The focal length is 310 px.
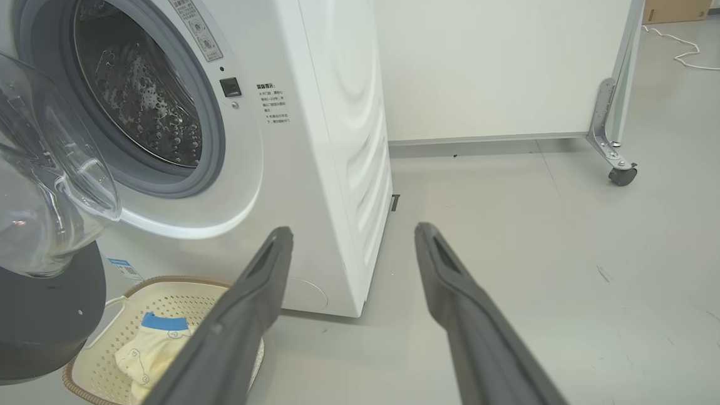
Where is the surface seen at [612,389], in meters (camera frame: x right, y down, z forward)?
(0.406, 0.300, 0.469)

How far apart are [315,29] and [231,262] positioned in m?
0.431

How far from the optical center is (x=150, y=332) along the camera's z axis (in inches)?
21.12

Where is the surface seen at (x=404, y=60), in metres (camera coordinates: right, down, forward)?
(0.131, -0.428, 0.949)

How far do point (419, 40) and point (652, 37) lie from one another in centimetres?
216.3

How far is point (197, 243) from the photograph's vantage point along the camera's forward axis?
1.871ft

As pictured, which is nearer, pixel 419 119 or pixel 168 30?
pixel 168 30

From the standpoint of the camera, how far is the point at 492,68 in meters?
0.923

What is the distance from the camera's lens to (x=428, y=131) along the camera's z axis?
1.066 meters

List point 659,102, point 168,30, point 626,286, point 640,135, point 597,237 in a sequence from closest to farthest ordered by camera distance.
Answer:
1. point 168,30
2. point 626,286
3. point 597,237
4. point 640,135
5. point 659,102

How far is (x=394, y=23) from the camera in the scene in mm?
899

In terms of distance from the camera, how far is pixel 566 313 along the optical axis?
1.923 feet

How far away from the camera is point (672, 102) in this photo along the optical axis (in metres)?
1.230

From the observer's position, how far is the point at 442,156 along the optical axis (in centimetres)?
115.2

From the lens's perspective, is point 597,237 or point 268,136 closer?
point 268,136

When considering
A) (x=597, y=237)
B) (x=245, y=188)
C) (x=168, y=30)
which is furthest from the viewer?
(x=597, y=237)

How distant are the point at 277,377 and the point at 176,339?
0.655 ft

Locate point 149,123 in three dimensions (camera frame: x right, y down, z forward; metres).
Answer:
(-0.425, -0.159, 0.615)

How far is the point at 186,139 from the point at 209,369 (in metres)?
0.643

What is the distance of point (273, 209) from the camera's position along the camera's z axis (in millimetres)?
472

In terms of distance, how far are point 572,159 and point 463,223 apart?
19.04 inches

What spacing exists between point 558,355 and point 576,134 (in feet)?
2.465

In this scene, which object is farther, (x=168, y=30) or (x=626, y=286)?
(x=626, y=286)
